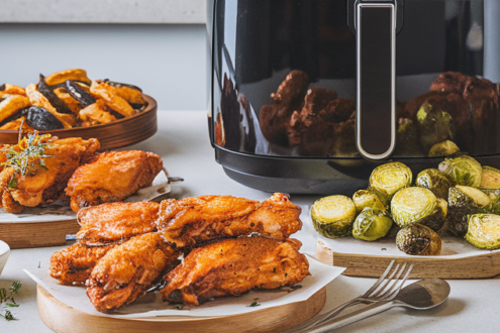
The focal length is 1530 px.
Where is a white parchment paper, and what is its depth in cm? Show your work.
Location: (205, 310)
Endpoints: (28, 275), (341, 272)
Apparent size = √((341 - 28)² + (275 - 272)²) = 313 px
True size ≈ 22.5 cm
Depth = focal length · true size / apparent size = 1530 · 22.5 / 313 = 110.0 cm
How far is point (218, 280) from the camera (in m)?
1.092
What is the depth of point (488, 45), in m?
1.304
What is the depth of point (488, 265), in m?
1.185
